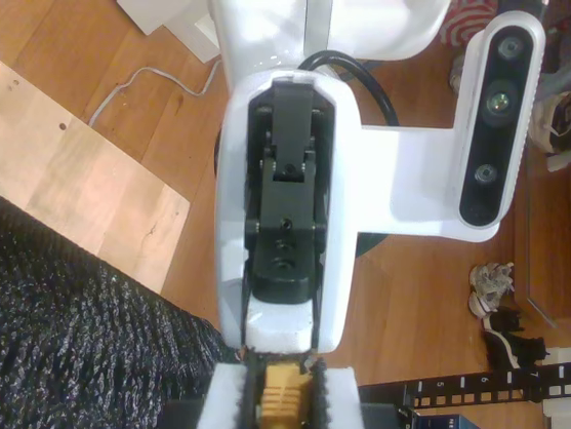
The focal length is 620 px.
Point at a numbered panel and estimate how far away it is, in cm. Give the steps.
Location: (506, 387)
Edges: (484, 373), (487, 404)
Span in the image = √((487 − 484)² + (404 − 373)²) = 31 px
Real span ≈ 2.7 cm
Depth = focal length × real span / span in the image = 620 × 2.7 / 31 = 54.0 cm
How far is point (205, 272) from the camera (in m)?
1.91
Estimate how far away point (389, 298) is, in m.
2.46
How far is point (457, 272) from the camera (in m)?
2.92
